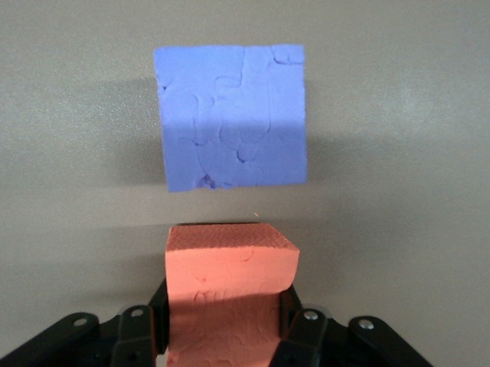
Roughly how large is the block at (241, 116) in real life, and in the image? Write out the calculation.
True size ≈ 5.9 cm
Edges: (161, 119), (304, 115)
Size in the image = √((304 − 161)² + (119 − 115)²) = 143 px
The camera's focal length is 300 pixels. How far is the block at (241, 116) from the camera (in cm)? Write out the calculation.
Distance = focal length × true size / size in the image = 300 × 5.9 / 143 = 12.4 cm
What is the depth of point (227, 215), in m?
0.190
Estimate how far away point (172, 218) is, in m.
0.185
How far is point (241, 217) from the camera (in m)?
0.192
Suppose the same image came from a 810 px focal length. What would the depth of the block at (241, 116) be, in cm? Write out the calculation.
Distance = focal length × true size / size in the image = 810 × 5.9 / 143 = 33.4 cm
